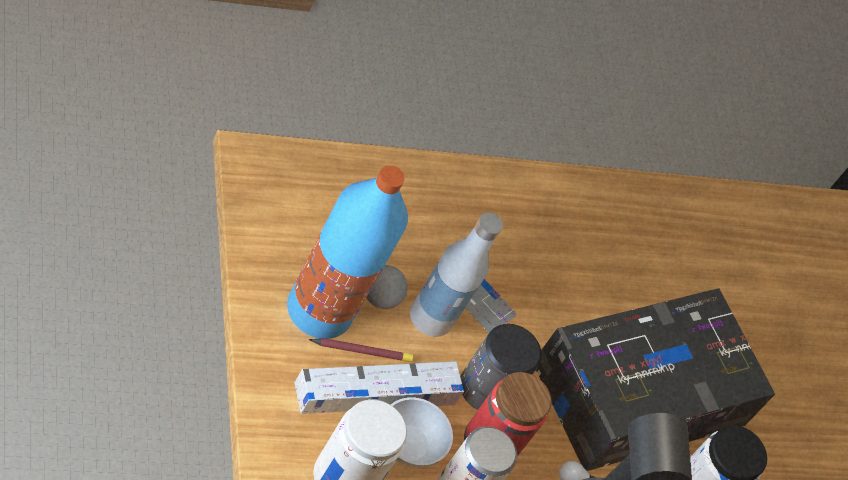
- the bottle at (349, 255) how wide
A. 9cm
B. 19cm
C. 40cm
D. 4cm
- A
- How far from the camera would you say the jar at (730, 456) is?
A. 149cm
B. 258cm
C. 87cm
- B
